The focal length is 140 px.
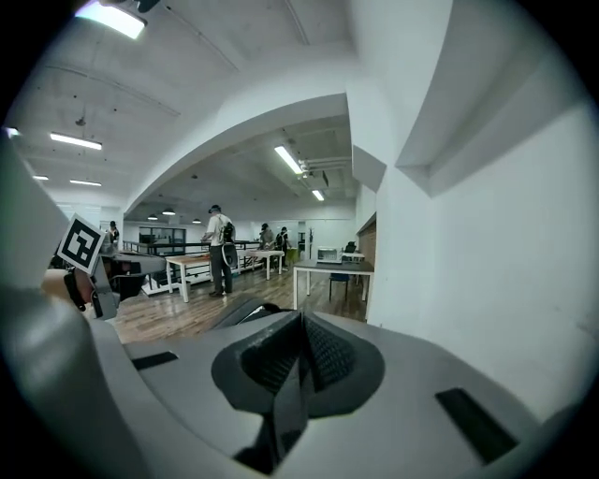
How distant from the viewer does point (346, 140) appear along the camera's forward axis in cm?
263.2

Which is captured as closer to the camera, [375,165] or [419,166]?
[419,166]

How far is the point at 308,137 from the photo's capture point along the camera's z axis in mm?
2703

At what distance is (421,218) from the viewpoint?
0.509 metres

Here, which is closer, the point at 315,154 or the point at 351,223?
the point at 315,154

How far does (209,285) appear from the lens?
11.207 feet

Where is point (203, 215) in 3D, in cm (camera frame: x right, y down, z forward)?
(-411.3, -109.8, 527.3)

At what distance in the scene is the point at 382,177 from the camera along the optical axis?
2.243ft

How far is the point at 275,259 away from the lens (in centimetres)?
539.2

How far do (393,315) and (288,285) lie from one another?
348.4cm

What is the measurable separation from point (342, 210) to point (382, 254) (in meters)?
5.280

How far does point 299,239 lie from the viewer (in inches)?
228.94

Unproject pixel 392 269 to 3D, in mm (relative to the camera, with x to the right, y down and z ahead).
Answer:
(405, 125, 556)

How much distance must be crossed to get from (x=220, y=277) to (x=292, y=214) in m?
3.765

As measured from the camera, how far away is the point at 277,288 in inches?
141.25

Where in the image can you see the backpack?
(246, 312)

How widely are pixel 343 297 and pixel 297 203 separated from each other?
13.629ft

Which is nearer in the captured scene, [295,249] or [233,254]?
[233,254]
